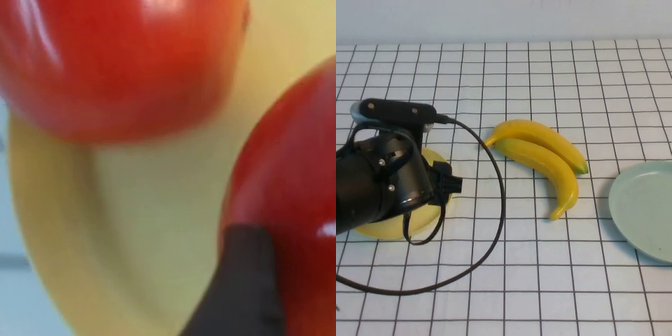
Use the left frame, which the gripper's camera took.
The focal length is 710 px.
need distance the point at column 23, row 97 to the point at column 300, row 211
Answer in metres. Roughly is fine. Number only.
0.11
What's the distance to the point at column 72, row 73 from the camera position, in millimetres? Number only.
181
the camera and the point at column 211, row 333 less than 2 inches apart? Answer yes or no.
no
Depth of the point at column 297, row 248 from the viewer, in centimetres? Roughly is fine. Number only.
11
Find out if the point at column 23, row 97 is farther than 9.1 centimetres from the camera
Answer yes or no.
yes
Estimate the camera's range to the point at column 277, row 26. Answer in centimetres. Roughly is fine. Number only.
24
